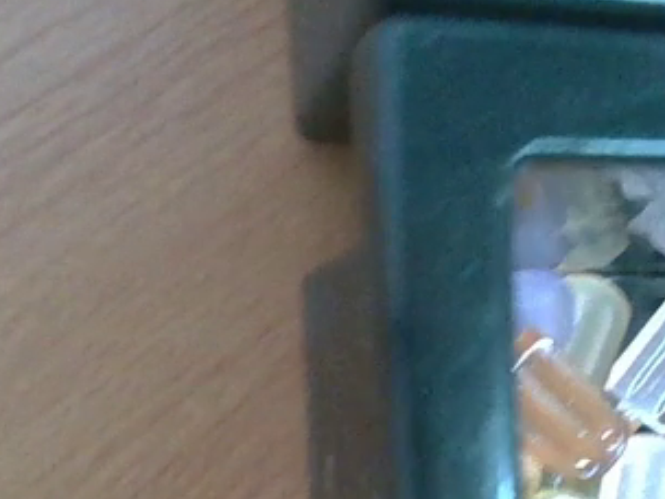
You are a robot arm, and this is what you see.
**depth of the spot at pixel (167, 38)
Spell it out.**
Fourteen centimetres

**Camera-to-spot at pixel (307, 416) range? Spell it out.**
Thirteen centimetres

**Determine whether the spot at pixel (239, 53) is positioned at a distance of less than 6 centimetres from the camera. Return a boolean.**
False

